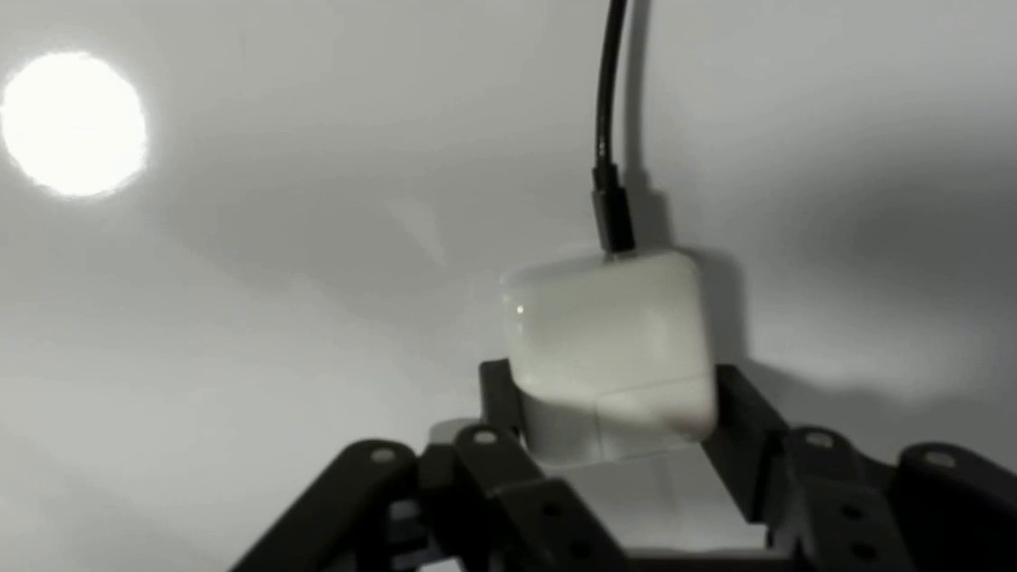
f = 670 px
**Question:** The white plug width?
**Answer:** 4.5 cm

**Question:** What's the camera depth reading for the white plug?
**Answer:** 15.1 cm

